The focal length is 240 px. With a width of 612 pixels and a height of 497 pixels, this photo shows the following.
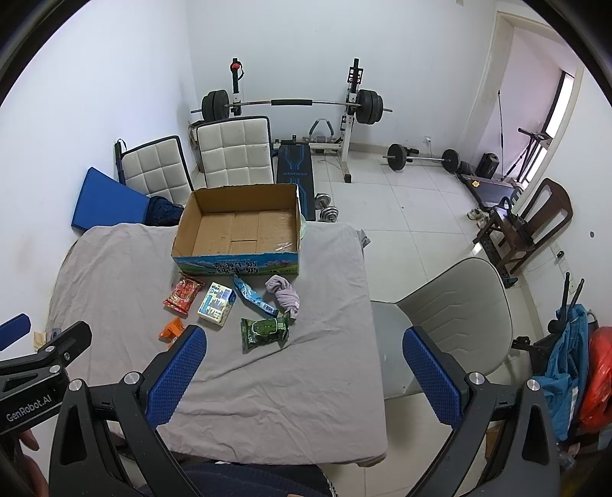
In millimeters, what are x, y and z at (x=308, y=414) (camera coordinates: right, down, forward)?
(5, 294, 367)

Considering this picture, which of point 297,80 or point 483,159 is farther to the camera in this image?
point 483,159

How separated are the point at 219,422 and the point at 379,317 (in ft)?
1.900

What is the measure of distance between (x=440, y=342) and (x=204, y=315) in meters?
0.634

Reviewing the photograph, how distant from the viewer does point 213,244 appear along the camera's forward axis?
58.0cm

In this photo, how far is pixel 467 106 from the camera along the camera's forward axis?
1512mm

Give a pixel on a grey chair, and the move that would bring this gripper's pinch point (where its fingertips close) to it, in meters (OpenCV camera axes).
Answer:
(451, 317), offset (0.412, 0.137, 0.425)

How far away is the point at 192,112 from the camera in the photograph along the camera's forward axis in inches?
55.62

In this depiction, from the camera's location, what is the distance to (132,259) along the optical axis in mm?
537

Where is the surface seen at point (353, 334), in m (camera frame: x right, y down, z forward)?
(0.100, 0.163, 0.466)

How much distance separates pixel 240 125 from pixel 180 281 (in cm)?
74.9

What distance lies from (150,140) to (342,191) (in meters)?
1.385

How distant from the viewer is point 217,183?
1.080 meters

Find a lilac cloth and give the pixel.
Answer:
[285,293]

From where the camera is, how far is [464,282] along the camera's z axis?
1.741 ft

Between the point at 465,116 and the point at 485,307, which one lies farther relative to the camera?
the point at 465,116

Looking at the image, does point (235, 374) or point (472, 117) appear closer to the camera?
point (235, 374)

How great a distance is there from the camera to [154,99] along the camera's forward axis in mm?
942

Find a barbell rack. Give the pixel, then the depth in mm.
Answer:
(292, 102), 1415 mm

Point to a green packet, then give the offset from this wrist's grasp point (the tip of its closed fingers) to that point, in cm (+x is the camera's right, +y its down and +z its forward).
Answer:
(264, 329), offset (-7.9, 10.5, 30.6)

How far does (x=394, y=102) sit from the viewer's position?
1626 mm
